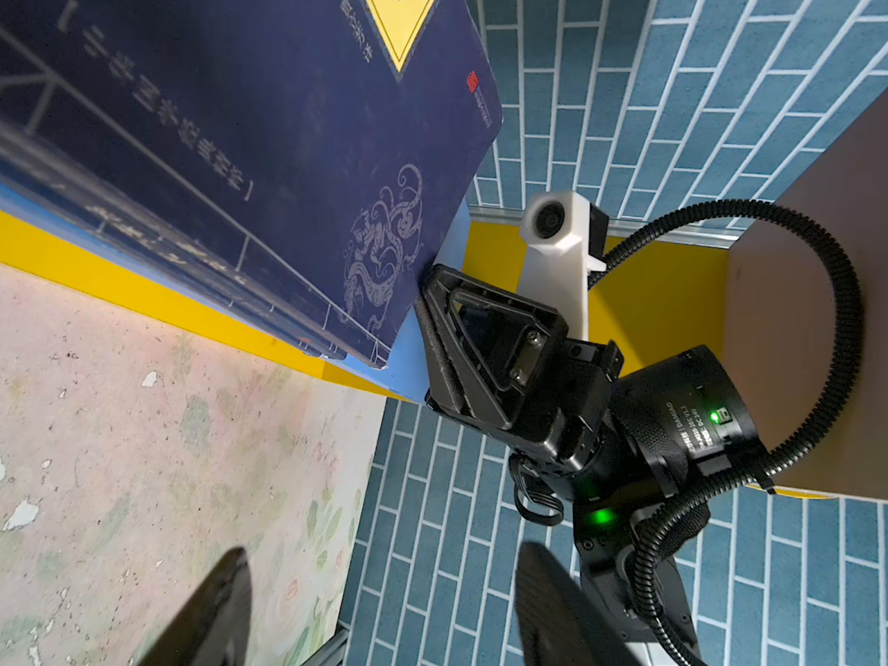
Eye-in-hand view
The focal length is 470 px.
Question: Right or left — which way should the gripper go to line up with the top book?
Answer: Left.

Question: Will the fingertips go beyond the top book if the gripper is pushed forward 6 cm? (Y/N)
Answer: Y.

